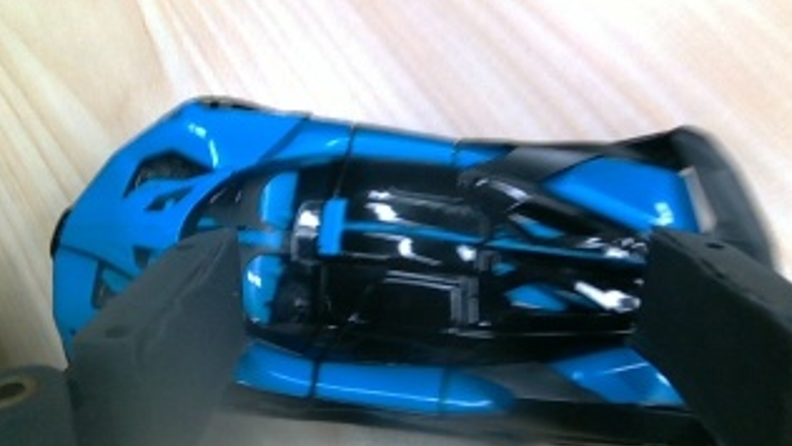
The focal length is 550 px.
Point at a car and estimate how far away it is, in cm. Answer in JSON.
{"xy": [442, 256], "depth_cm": 10.4}
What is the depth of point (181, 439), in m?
0.070
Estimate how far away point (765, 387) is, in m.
0.065
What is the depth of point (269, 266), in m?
0.106
